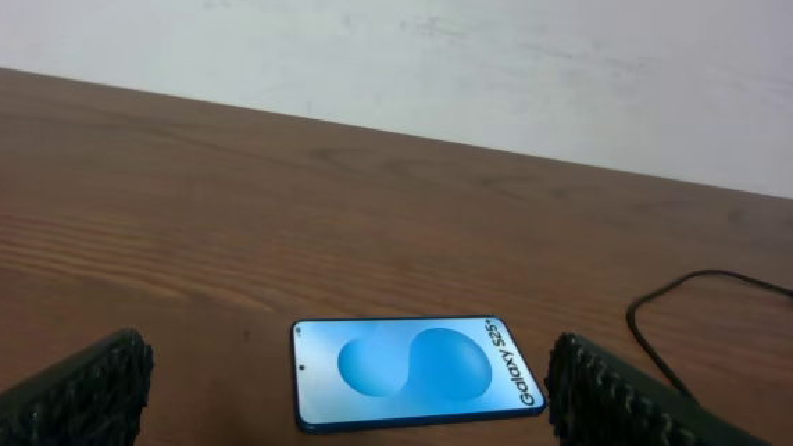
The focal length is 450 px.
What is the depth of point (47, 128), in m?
0.479
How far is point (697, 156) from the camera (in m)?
0.618
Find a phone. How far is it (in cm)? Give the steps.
Position in the image: (397, 371)
Endpoints: (295, 376), (529, 370)
Apparent size = √((529 − 295)² + (376 − 370)²) = 234 px
Physical size ≈ 15.5 cm
Depth = focal length × physical size ÷ apparent size = 450 × 15.5 ÷ 234 = 29.8 cm
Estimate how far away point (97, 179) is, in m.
0.416
